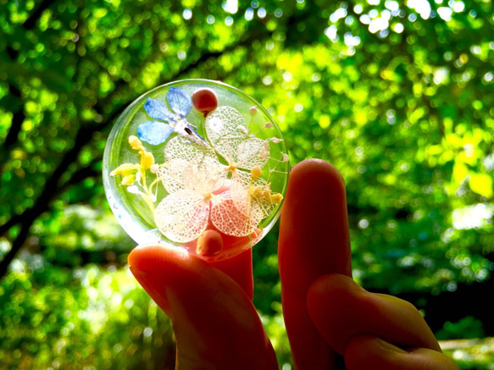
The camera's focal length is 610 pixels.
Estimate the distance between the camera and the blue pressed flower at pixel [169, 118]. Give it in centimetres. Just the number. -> 13.9
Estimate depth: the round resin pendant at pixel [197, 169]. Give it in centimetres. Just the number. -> 13.7
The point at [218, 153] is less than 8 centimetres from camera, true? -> No
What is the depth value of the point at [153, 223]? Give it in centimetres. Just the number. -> 13.9
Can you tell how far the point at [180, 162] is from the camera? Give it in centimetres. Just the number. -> 13.7
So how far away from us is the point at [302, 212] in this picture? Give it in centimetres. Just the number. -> 14.6
